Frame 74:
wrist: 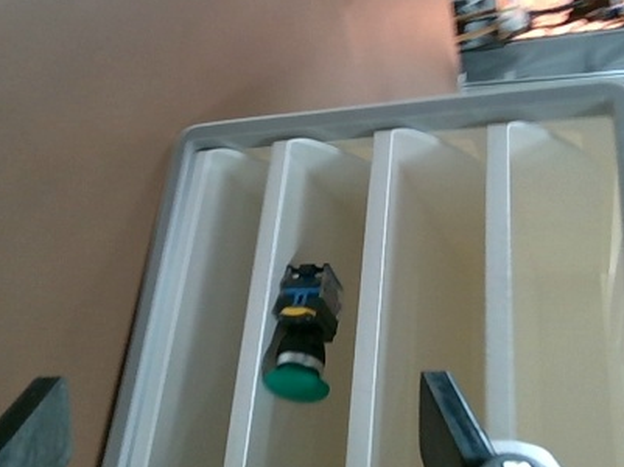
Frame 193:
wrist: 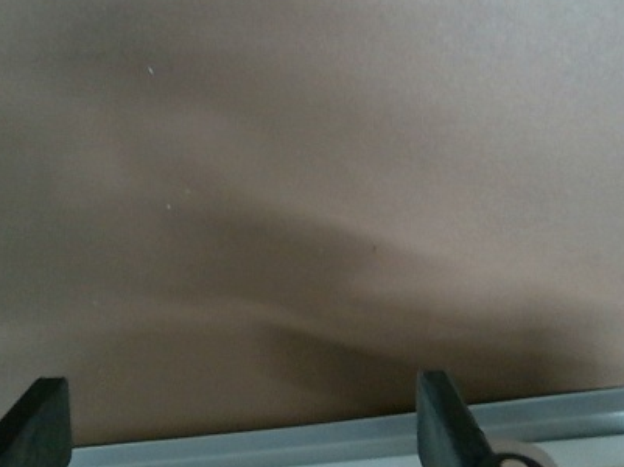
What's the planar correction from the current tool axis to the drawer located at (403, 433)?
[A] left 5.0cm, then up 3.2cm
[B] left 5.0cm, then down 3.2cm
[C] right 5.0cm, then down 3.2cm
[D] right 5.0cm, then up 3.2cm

C

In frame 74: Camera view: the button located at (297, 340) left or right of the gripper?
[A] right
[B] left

A

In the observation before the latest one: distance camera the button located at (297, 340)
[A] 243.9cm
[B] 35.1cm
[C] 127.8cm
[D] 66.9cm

B

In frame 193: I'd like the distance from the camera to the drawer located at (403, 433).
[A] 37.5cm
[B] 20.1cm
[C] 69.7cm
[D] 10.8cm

B

